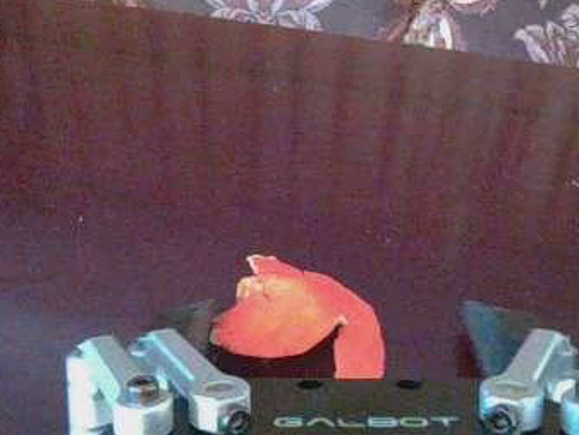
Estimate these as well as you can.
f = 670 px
Q1. How far is the spot at (164,97) to the spot at (456,116)? Measure in cm. Just the number.
A1. 15.2

Q2. Tell me the distance between the spot at (170,128) and the spot at (329,257). Measure in cm. Just the number.
A2. 11.9

Q3. Please identify which of the spot at (170,128) and the spot at (370,248) is nearest the camera.
A3. spot at (370,248)

Q4. What's the range from the camera to the spot at (164,97)? Measure in cm. Just the number.
A4. 35.0

Q5. What's the camera depth reading for the spot at (329,257)? Measure in cm. Just the number.
A5. 24.6

